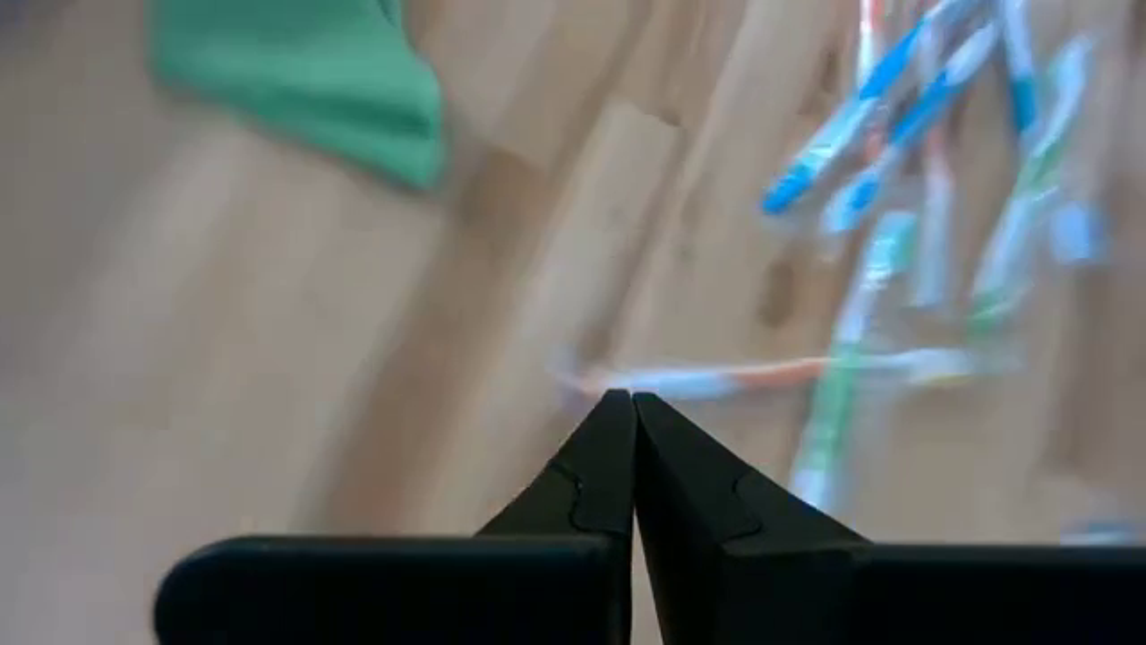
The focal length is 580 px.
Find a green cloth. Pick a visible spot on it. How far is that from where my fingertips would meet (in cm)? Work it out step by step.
Where the fingertips would meet: pixel (630, 429), depth ≈ 11.0 cm
Green cloth: pixel (308, 63), depth ≈ 23.8 cm
Ahead = object depth - fingertip depth = 23.8 - 11.0 = 12.8 cm
Right of the fingertips ≈ -12.1 cm
Down from the fingertips ≈ -12.8 cm
Straight-line distance = sqrt(ahead^2 + right^2 + down^2) = sqrt(12.8^2 + (-12.1)^2 + (-12.8)^2) = 21.8 cm
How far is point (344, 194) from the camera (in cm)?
24.2
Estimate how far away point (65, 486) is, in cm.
20.2
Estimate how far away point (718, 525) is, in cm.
6.1
